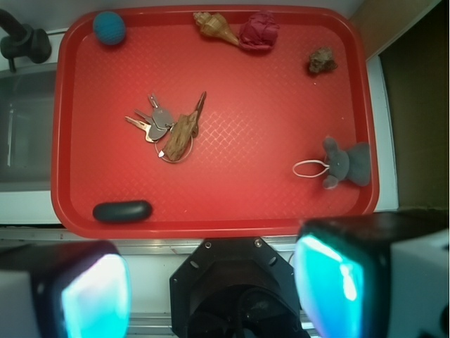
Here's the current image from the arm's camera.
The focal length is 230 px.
The plastic pickle at (122, 210): how wide?
roughly 2.5 cm

Length of the plastic pickle at (122, 210) (longest side)?
roughly 6.9 cm

